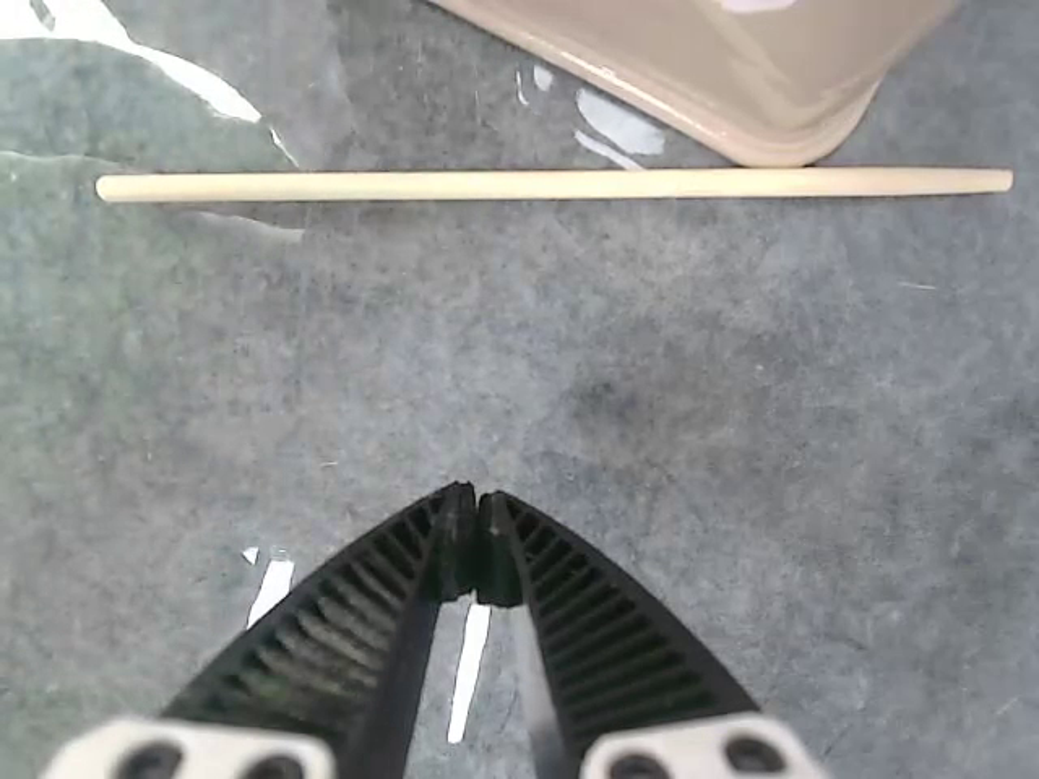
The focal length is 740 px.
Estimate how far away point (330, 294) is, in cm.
16.6
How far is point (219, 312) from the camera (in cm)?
16.8
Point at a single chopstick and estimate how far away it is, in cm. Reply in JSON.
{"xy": [552, 185], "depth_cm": 15.9}
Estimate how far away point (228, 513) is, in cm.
16.9
